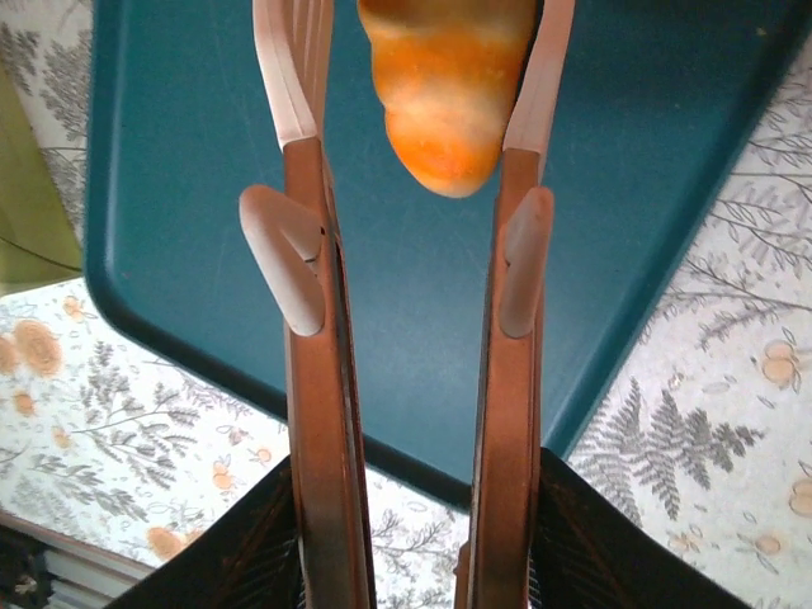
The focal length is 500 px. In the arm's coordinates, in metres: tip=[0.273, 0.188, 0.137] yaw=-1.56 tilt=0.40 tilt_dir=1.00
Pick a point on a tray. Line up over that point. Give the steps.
Tray: at (669, 83)
Where the gripper would land: (418, 474)
Error right in the image ≈ 0.051 m
Error up in the image ≈ 0.085 m
Image right, in the arm's axes = (cos(yaw), sin(yaw)) = (cos(-1.56), sin(-1.56)) = (0.011, -1.000)
Image up, in the arm's axes = (-sin(yaw), cos(yaw)) = (1.000, 0.011)
Move = error right × image right + error up × image up = 0.051 × (0.011, -1.000) + 0.085 × (1.000, 0.011) = (0.086, -0.050) m
Goal = tip + move = (0.273, 0.188) + (0.086, -0.050) = (0.359, 0.138) m
Length of the move = √(0.086² + (-0.050)²) = 0.099 m
Lined up before moving (within 0.02 m)? 0.099 ≥ 0.02, so no
